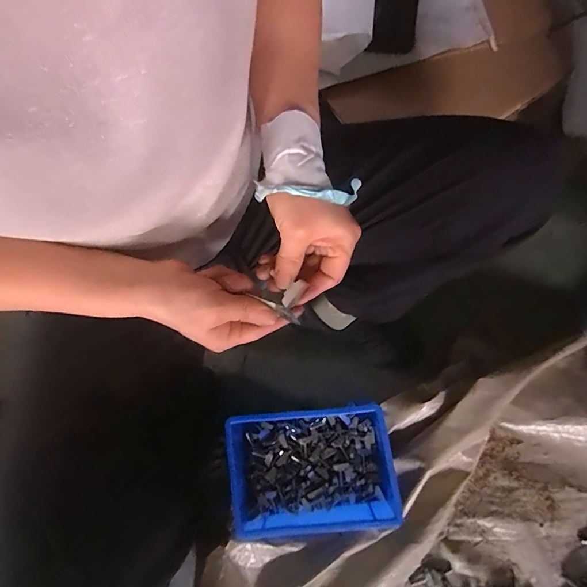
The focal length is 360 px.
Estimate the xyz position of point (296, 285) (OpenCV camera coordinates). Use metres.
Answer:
(0.003, -0.006, 0.296)

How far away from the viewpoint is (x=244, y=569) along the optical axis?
56.4 centimetres

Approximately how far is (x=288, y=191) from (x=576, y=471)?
2.254 ft

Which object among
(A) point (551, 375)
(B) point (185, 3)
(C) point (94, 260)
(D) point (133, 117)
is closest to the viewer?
(B) point (185, 3)

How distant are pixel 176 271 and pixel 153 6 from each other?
0.562ft

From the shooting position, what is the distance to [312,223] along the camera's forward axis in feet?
0.904

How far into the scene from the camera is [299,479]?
0.586 meters

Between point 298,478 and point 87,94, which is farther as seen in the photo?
point 298,478

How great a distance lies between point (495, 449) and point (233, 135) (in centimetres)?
64.7

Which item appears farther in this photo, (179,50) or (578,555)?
(578,555)

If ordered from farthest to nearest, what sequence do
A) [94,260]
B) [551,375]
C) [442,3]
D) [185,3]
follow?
[551,375] → [442,3] → [94,260] → [185,3]

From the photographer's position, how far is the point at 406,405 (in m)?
0.590

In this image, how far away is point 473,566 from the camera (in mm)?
573

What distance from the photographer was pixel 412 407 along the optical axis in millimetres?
585

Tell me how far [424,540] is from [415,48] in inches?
30.48

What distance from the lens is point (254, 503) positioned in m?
0.581

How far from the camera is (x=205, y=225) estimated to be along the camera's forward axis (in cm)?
33.4

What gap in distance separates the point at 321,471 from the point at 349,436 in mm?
70

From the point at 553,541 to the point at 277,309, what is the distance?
0.633m

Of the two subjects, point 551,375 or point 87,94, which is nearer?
point 87,94

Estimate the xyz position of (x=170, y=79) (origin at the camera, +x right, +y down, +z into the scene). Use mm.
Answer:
(-64, -111, 188)

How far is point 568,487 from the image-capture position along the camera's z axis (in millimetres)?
600

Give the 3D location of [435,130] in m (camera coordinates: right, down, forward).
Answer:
(0.143, -0.164, 0.362)
